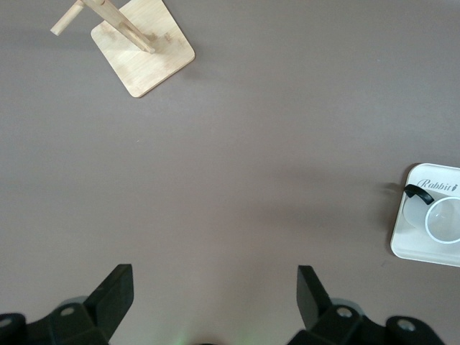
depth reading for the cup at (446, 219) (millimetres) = 596
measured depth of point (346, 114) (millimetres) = 591
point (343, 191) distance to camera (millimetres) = 619
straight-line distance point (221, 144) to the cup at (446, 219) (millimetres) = 513
